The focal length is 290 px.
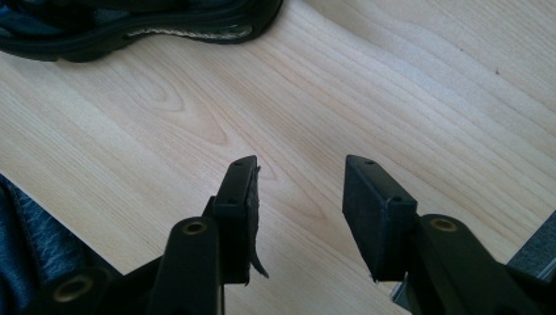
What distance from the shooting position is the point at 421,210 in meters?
0.173

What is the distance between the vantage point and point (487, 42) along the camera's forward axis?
166mm

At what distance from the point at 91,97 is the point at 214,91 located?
0.087 meters

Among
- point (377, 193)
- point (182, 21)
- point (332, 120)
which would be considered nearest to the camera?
point (377, 193)

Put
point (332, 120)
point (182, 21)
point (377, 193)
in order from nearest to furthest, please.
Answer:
point (377, 193) < point (182, 21) < point (332, 120)

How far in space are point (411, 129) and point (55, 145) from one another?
23.7 cm

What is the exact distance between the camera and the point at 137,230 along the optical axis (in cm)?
19.3

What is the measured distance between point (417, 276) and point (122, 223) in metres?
0.189

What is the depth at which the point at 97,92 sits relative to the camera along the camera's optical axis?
192 mm

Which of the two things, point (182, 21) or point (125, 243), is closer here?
point (182, 21)

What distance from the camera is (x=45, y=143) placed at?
198 millimetres

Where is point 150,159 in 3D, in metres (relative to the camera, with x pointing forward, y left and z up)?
(0.190, 0.085, -0.001)

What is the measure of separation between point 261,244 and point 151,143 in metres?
0.099

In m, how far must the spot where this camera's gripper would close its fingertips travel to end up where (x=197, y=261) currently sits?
0.062

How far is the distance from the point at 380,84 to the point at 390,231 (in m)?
0.124

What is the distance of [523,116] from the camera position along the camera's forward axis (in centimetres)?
16.5

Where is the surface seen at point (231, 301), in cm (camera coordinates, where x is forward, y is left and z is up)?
(18.7, 3.0, -9.5)

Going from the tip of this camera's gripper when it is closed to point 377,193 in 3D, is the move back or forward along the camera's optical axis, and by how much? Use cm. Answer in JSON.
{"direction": "back", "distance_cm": 3.7}

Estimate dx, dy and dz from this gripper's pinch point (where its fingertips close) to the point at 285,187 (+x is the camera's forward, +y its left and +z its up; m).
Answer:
(0.069, 0.004, -0.012)

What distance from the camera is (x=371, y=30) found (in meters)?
0.172

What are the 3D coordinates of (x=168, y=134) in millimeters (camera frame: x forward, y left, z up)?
(188, 72, 15)

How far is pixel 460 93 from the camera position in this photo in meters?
0.168

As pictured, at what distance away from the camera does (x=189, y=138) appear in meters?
0.187

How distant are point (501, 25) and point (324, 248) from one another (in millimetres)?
169

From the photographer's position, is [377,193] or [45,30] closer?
[377,193]

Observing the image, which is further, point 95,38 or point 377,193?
point 95,38

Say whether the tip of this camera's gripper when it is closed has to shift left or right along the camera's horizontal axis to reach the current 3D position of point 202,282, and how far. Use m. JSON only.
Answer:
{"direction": "left", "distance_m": 0.023}
